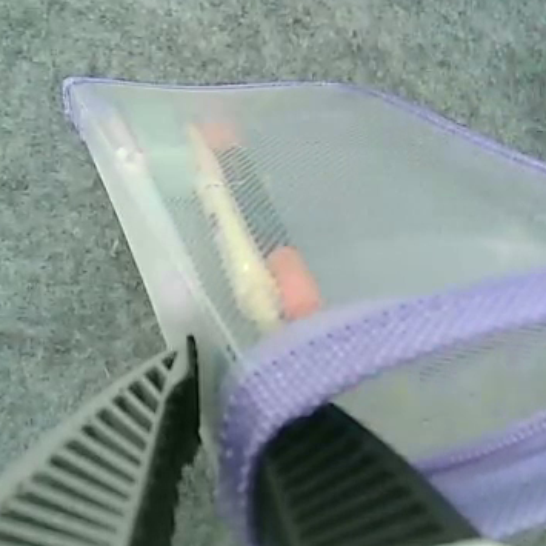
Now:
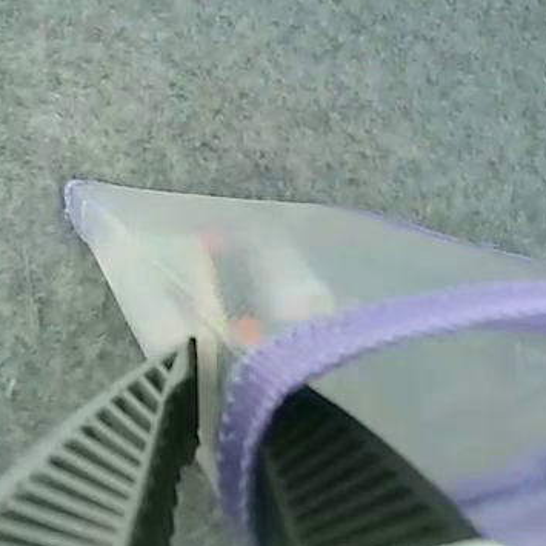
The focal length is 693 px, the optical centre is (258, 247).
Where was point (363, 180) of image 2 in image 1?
[455, 63]
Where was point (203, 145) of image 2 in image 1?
[296, 22]
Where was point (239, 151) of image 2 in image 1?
[331, 29]
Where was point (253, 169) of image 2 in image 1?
[345, 48]
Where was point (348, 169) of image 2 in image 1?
[440, 51]
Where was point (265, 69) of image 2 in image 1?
out of view
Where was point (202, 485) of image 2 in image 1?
hidden
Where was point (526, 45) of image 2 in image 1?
out of view
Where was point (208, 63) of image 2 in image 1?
out of view
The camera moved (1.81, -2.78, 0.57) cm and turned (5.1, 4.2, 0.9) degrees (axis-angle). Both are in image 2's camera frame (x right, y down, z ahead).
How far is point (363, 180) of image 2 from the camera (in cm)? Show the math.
Same point in image 1: (455, 63)
Lens distortion: small
Without the rotation = (455, 63) rotated by (-5.1, -4.2, -0.9) degrees = (396, 128)
Shift in y = 128 - 180 = -52 px
Pixels from centre = 128 - 247 = -119 px
Depth = (focal length * move down - pixels from centre * move ahead) / shift = (693 * (-2.78) - (-119) * 0.57) / (-52) = (-1926.54 - (-67.83)) / (-52) = -1858.71 / (-52) = 35.7 cm
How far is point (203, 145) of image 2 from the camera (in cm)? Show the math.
Same point in image 1: (296, 22)
Lens distortion: small
Without the rotation = (296, 22) rotated by (-5.1, -4.2, -0.9) degrees = (242, 89)
Shift in y = 89 - 145 = -56 px
Pixels from centre = 89 - 247 = -158 px
Depth = (focal length * move down - pixels from centre * move ahead) / shift = (693 * (-2.78) - (-158) * 0.57) / (-56) = (-1926.54 - (-90.06)) / (-56) = -1836.48 / (-56) = 32.8 cm
